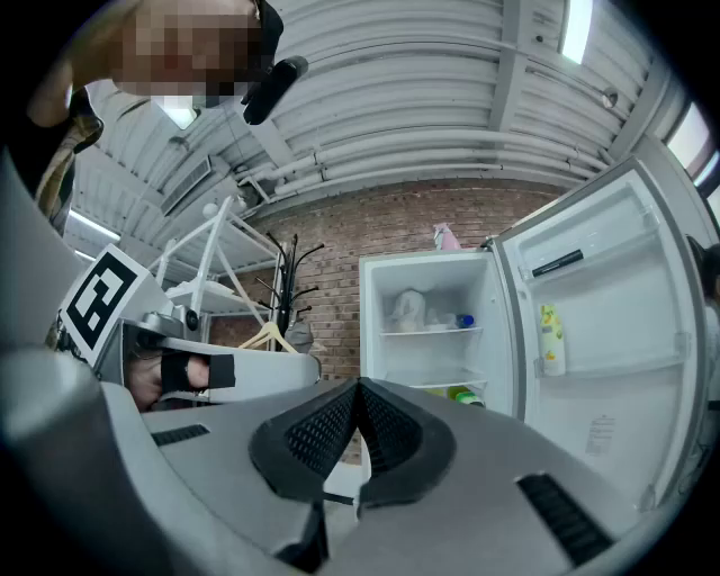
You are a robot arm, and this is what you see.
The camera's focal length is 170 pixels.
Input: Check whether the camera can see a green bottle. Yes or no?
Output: Yes
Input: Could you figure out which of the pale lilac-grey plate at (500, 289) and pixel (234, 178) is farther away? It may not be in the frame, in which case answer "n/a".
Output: n/a
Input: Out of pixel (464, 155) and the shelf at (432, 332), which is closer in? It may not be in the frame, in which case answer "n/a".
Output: The shelf at (432, 332)
